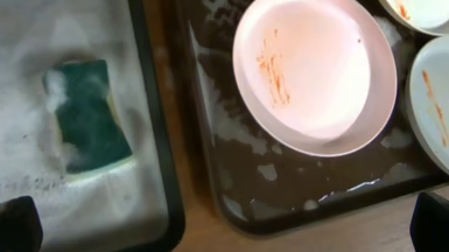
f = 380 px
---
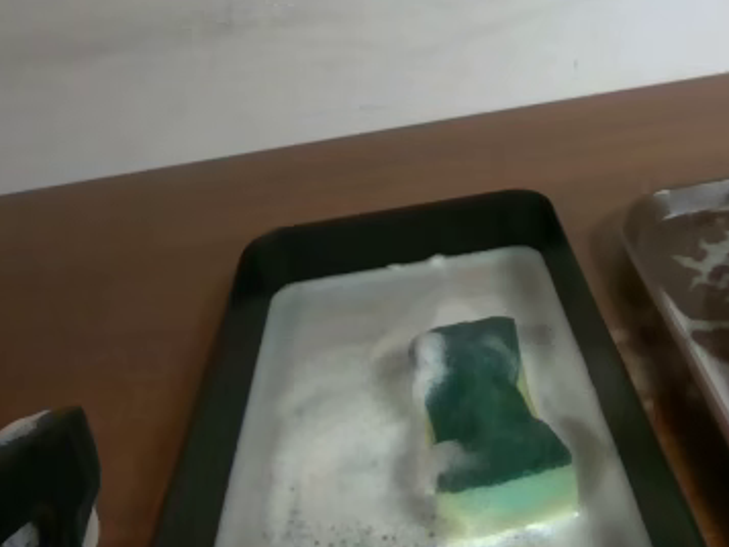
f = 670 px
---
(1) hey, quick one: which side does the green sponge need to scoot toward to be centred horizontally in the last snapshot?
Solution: left
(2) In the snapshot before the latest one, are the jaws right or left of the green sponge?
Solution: right
